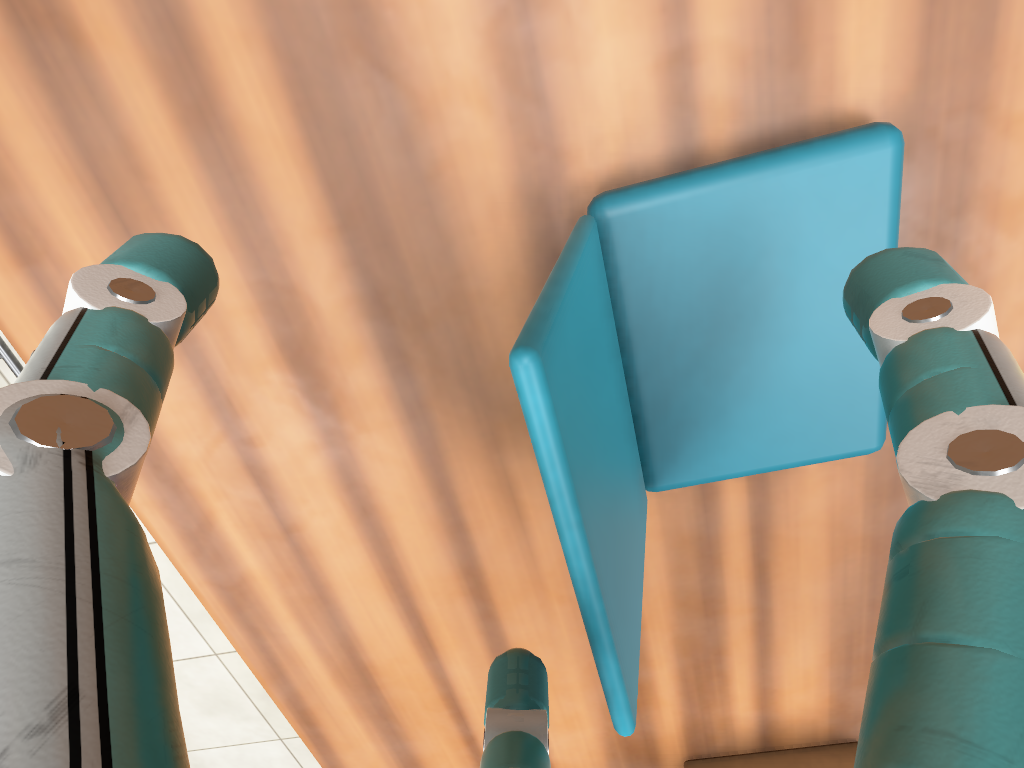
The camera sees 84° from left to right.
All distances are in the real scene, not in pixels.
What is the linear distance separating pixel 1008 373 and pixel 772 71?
0.534 feet

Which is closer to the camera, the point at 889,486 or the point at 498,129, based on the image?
the point at 498,129

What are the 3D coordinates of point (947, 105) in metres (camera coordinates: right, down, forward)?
(0.153, -0.098, 0.199)

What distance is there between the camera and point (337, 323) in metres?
0.24

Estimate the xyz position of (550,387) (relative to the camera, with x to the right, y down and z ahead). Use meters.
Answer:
(0.008, 0.001, 0.118)

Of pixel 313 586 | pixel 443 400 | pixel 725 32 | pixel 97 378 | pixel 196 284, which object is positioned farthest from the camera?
pixel 313 586

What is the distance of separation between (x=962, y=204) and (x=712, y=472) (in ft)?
0.46

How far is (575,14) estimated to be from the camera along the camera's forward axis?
7.44 inches

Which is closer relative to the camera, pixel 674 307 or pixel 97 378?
pixel 97 378

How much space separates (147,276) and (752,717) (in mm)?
422

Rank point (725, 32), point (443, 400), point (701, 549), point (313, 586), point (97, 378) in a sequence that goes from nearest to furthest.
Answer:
point (97, 378) → point (725, 32) → point (443, 400) → point (701, 549) → point (313, 586)

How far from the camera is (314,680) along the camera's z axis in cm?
36.3

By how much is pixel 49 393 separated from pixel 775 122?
0.22m

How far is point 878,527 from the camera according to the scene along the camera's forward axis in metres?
0.29

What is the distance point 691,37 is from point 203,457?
279 millimetres

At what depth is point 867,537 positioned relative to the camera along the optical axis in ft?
0.96

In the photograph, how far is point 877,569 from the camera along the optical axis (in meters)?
0.30

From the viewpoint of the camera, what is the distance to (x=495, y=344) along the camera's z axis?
0.25 meters

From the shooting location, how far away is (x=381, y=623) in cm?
33.6

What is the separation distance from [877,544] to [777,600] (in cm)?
6.0

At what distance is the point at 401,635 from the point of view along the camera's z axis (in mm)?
340

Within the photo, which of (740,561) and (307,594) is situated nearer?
(740,561)

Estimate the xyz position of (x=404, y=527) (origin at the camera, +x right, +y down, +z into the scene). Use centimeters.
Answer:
(-5.7, 7.6, 29.9)
